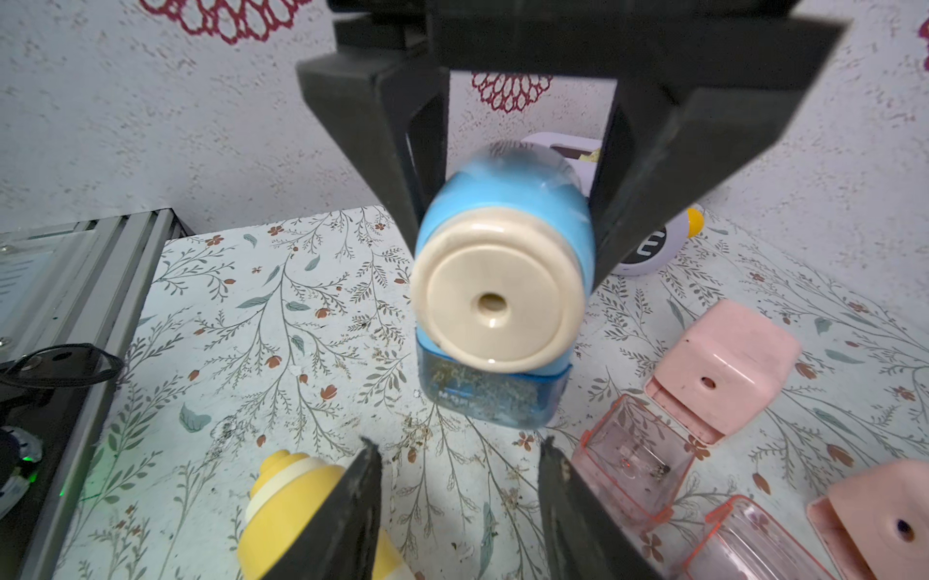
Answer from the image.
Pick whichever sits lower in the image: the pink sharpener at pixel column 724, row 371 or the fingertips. In the image, the fingertips appear lower than the pink sharpener at pixel column 724, row 371.
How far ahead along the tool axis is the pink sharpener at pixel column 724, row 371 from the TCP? Still 9.1 cm.
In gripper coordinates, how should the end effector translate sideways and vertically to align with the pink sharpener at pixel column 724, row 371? Move the gripper 15.6 cm to the right and 4.2 cm down.
